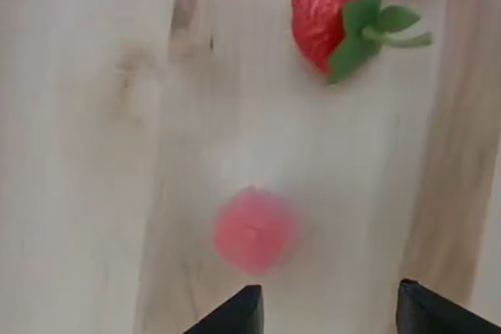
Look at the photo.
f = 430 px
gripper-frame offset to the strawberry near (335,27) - 5mm to the right; 69mm up; 53mm forward.
